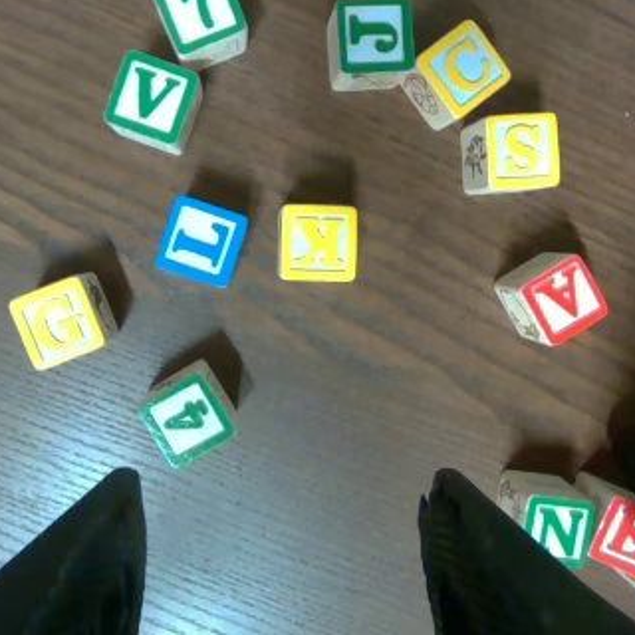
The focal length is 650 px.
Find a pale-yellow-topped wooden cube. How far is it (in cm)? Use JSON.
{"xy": [64, 318], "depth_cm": 25.4}
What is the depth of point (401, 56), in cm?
25.6
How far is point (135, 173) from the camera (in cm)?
28.3
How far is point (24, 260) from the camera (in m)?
0.28
